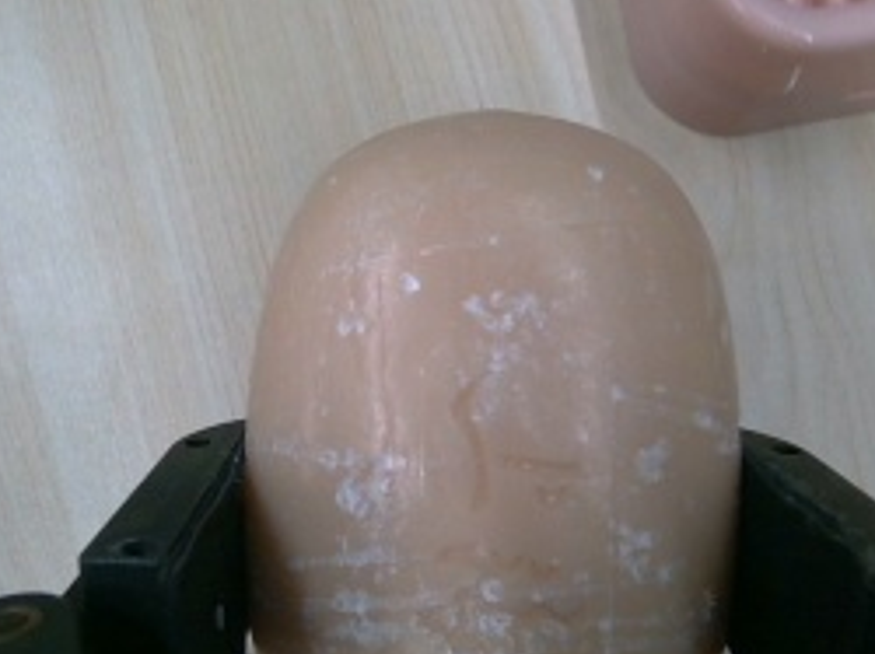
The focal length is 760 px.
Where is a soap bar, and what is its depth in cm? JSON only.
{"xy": [491, 410], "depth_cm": 7.0}
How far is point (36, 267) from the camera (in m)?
0.156
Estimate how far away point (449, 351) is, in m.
0.071
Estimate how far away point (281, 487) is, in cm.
7.7
